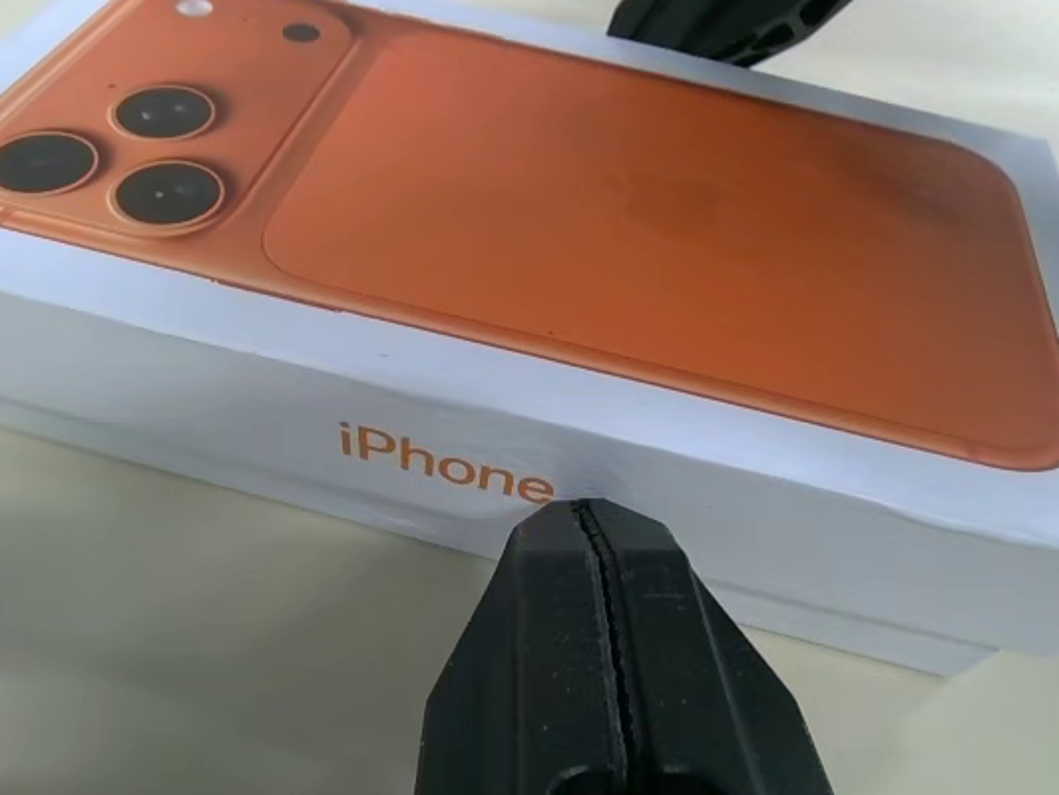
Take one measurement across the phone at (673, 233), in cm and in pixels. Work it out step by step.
Real size: about 15.7 cm
Opposite edges: (20, 79), (1052, 323)
Size in the image = sqrt((1052 - 20)^2 + (323 - 79)^2) = 1060 px
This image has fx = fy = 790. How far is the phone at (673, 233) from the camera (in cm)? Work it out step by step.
Distance from the camera = focal length * real size / size in the image = 790 * 15.7 / 1060 = 11.7 cm
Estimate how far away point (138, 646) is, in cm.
11.0
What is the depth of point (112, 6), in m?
0.133
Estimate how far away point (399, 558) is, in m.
0.122
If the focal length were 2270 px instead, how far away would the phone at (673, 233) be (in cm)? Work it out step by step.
Distance from the camera = focal length * real size / size in the image = 2270 * 15.7 / 1060 = 33.6 cm
